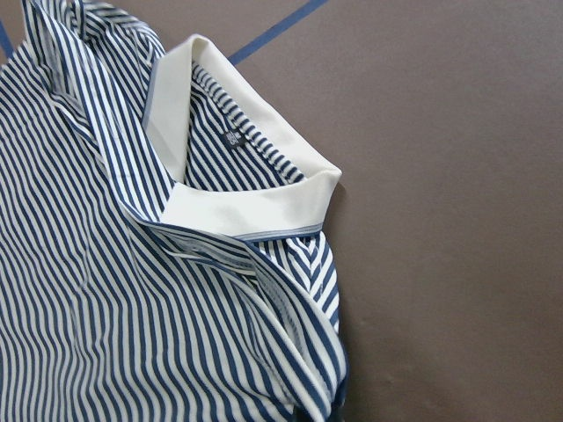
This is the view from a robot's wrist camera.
If I'm looking through this camera, how far away is the collar? (Unit: centimeters) Leave out the unit.
26.7
The collar width? (Unit: centimeters) Leave out the unit.
11.2
